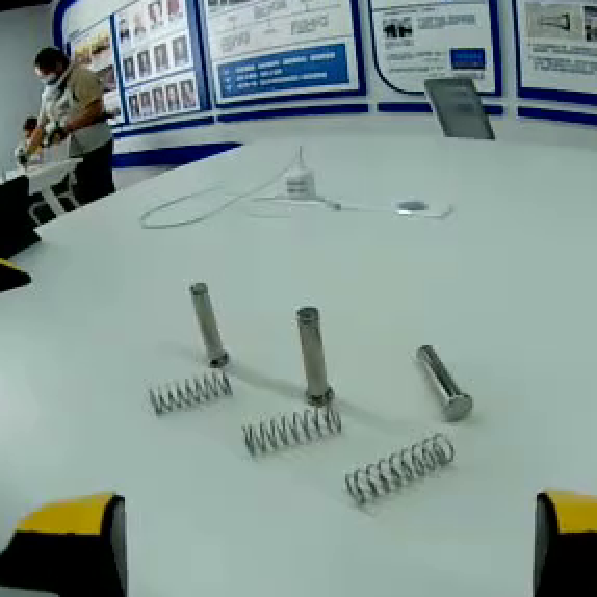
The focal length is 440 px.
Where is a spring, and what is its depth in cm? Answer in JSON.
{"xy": [290, 429], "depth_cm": 22.6}
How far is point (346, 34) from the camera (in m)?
2.13
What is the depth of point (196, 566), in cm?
15.5
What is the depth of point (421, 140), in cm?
102.4
